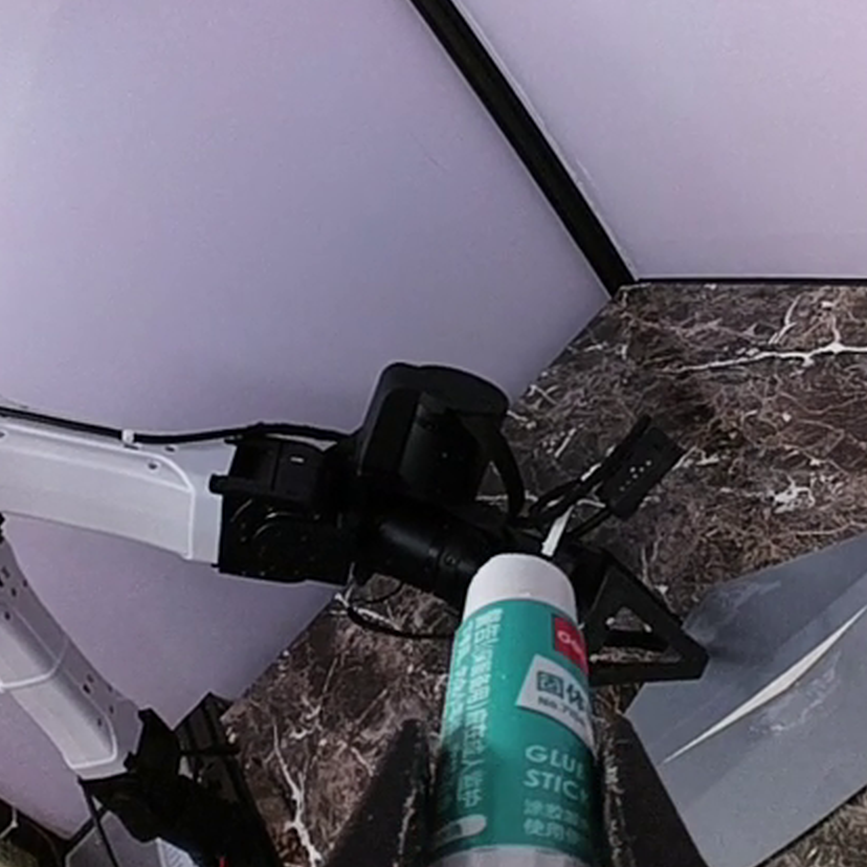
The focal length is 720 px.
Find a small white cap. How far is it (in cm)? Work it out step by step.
Position in the image: (514, 576)
Edges: (471, 584), (571, 588)
Size in the image = sqrt((571 - 471)^2 + (588 - 584)^2) = 100 px
True size: about 1.8 cm
Distance from the camera = focal length * true size / size in the image = 720 * 1.8 / 100 = 13.0 cm
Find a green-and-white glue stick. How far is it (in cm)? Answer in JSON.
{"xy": [518, 817], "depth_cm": 6.8}
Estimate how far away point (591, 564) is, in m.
0.38
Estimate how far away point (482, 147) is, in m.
0.83
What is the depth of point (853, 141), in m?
0.55
